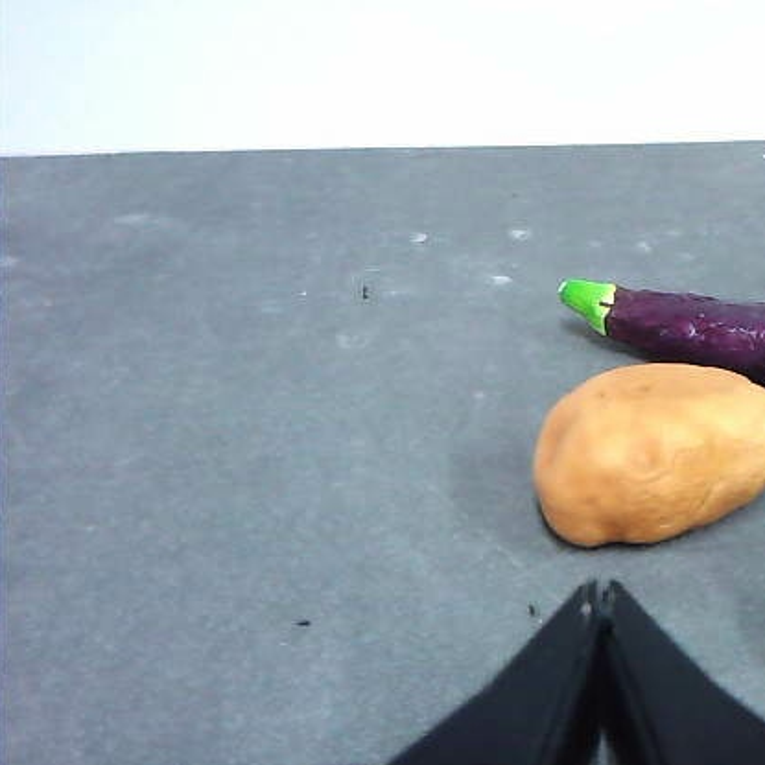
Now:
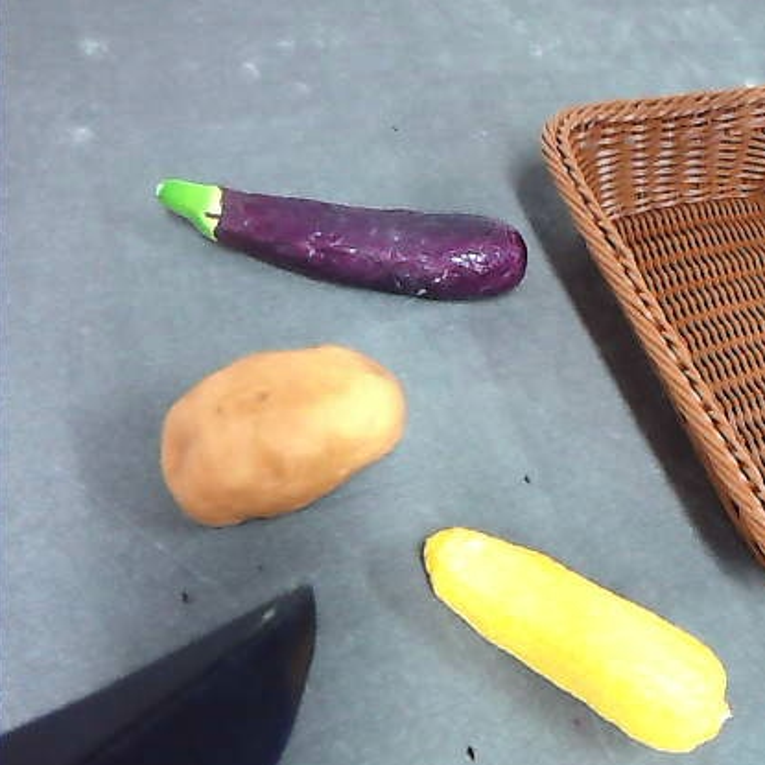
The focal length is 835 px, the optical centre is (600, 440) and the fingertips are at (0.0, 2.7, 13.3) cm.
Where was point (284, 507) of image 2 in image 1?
[651, 523]
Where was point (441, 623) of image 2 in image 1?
out of view
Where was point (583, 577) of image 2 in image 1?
out of view
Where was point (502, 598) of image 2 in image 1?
out of view
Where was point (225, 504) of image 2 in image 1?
[594, 494]
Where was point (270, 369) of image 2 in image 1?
[654, 371]
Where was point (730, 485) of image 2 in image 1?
out of view
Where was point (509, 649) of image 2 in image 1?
out of view
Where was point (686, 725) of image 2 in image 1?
out of view
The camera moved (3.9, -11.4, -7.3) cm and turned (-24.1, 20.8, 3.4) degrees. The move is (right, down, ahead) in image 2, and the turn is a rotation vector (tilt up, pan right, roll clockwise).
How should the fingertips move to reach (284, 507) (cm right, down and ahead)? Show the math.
Same point in image 1: (651, 523)
Lens distortion: small
With the camera's turn undone = (651, 523) rotated by (24.1, -20.8, -3.4) degrees = (324, 160)
Shift in y = 160 - 507 = -347 px
Pixels from centre = 160 - 440 = -280 px
Depth = (focal length * move down - pixels from centre * move ahead) / shift = (835 * (-11.4) - (-280) * (-7.3)) / (-347) = (-9519 - 2044) / (-347) = -11563 / (-347) = 33.3 cm
Right of the camera = (x - centre x) * depth / focal length = (284 - 600) * 33.3 / 835 = -12.6 cm
Down from the camera = (y - centre y) * depth / focal length = (507 - 440) * 33.3 / 835 = 2.7 cm
Offset = (right, down, depth) - fingertips = (-12.6, 2.7, 33.3) - (0.0, 2.7, 13.3) = (-12.6, 0.0, 20.0) cm
Would the fingertips close on that exact spot? no
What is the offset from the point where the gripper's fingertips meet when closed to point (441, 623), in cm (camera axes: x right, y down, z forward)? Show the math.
Same point in image 1: out of view, so can't triangulate
Estimated depth: about 34.2 cm
Right of the camera = (x - centre x) * depth / focal length = (441 - 600) * 34.2 / 835 = -6.5 cm
Down from the camera = (y - centre y) * depth / focal length = (623 - 440) * 34.2 / 835 = 7.5 cm
Offset = (right, down, depth) - fingertips = (-6.5, 7.5, 34.2) - (0.0, 2.7, 13.3) = (-6.5, 4.8, 20.9) cm
Would the fingertips close on that exact spot? no
